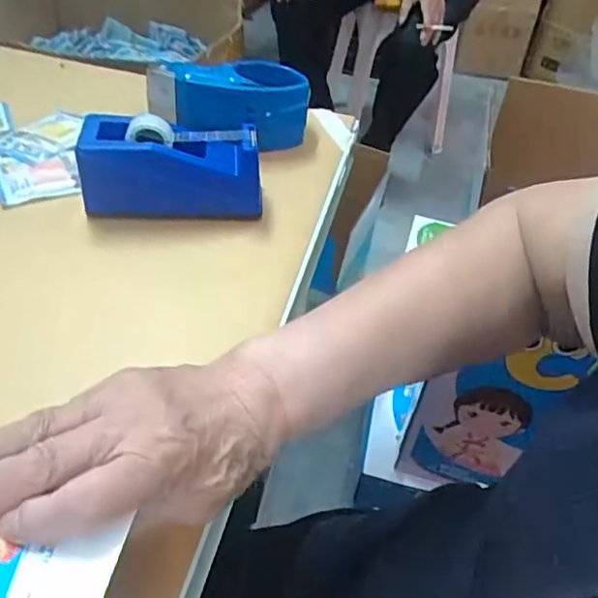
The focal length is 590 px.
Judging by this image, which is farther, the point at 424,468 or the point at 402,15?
the point at 402,15

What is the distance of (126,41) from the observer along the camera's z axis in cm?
144.4

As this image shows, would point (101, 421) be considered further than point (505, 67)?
No

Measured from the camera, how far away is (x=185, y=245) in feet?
1.655

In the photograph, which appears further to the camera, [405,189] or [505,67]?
[505,67]

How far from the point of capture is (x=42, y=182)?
0.519 metres

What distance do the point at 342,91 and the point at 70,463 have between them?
2095 mm

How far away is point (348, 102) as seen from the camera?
2264 mm

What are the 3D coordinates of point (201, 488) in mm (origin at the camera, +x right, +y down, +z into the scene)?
(-44, 86, 269)

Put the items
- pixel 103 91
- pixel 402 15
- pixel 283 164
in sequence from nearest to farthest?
pixel 283 164, pixel 103 91, pixel 402 15

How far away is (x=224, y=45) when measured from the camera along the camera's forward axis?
120.3 cm

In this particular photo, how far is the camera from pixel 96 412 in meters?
0.268

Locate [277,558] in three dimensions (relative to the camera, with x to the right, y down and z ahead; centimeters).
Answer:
(-1.6, 19.6, 44.8)

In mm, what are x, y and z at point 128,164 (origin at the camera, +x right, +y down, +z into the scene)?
(-137, -108, 476)

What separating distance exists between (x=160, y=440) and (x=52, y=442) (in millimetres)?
46

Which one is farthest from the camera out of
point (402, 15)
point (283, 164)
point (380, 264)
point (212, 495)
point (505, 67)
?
point (505, 67)

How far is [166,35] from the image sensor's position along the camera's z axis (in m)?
1.425

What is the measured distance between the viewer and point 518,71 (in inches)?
91.01

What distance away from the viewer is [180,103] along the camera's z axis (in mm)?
585

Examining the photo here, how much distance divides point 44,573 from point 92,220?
332 millimetres

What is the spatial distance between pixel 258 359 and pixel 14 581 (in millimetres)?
152

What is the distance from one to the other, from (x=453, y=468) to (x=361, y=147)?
49.2 centimetres

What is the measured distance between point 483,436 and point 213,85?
510mm
